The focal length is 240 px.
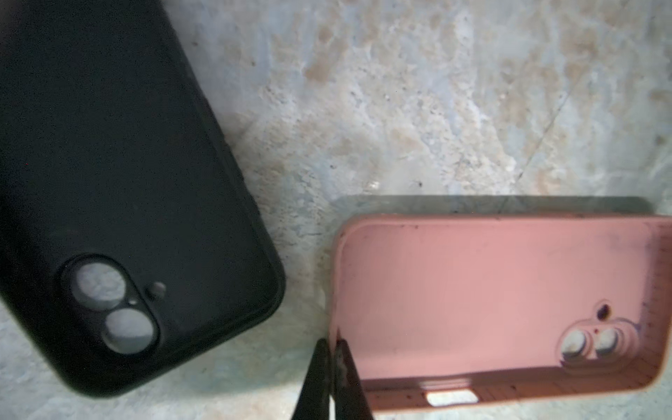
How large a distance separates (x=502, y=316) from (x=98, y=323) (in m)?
0.157

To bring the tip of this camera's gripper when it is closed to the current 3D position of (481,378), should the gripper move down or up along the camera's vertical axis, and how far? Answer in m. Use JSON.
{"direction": "down", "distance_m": 0.017}

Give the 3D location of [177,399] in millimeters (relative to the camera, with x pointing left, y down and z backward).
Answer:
(61, 68, -93)

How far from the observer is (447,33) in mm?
82

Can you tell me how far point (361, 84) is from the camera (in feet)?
0.267

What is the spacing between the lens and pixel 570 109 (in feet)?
0.302

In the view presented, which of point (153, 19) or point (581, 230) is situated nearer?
point (153, 19)

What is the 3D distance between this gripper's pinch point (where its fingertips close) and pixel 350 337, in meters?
0.010

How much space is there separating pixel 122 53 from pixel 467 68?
111 mm

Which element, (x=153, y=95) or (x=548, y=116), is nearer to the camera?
(x=153, y=95)

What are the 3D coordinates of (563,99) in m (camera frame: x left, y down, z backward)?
(-0.090, -0.042, -0.091)

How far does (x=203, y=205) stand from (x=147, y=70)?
0.131ft

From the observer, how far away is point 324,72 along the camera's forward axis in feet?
0.260

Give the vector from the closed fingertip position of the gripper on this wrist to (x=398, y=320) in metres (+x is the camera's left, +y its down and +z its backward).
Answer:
(-0.029, -0.011, -0.003)

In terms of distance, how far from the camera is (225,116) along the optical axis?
0.078 meters

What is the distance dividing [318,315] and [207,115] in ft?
0.253

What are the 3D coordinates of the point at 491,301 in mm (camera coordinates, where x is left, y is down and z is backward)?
(-69, 34, -100)

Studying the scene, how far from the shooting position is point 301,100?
0.262 feet

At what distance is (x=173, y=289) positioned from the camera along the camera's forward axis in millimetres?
82

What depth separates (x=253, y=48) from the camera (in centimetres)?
7.6

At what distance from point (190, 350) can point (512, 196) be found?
134 mm

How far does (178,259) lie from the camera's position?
81 millimetres

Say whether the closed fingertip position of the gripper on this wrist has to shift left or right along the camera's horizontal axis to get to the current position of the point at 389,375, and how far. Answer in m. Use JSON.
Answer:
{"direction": "right", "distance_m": 0.026}

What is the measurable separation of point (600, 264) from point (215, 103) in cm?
16.7

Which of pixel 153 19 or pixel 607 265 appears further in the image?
pixel 607 265
